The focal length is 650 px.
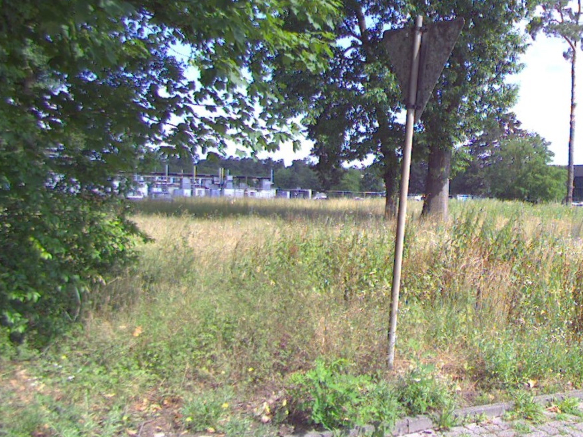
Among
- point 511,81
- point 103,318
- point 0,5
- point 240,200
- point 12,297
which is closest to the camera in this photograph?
point 0,5

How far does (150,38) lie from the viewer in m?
9.37

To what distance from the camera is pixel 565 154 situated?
5128 cm

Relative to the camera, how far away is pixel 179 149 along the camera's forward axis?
22.5 feet

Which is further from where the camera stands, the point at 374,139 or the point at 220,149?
the point at 374,139

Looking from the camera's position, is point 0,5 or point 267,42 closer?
point 0,5

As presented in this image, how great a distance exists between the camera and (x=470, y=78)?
28.0 metres

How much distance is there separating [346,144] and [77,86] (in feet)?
70.5

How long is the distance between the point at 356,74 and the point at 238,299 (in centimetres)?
2483

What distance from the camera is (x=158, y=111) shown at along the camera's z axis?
7.67m

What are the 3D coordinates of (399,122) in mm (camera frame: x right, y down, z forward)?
(812, -688, 4806)

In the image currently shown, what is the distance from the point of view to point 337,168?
37.0 m

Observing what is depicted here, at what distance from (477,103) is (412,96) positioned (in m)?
25.4

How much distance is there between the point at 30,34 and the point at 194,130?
1.76m

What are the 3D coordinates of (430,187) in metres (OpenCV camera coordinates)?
(6.54, -1.39, 29.92)

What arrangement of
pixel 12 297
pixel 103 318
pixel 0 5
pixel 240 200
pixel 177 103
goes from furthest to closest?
1. pixel 240 200
2. pixel 177 103
3. pixel 103 318
4. pixel 12 297
5. pixel 0 5

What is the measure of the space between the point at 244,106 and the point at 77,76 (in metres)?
1.72

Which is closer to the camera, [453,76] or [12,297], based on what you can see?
[12,297]

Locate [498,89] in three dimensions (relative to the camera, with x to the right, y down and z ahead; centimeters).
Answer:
(921, -555, 2791)

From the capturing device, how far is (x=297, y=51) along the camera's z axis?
7.13 m

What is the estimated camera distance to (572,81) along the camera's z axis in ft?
168

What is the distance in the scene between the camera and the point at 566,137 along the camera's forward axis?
51.3m

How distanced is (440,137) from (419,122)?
1.17 m
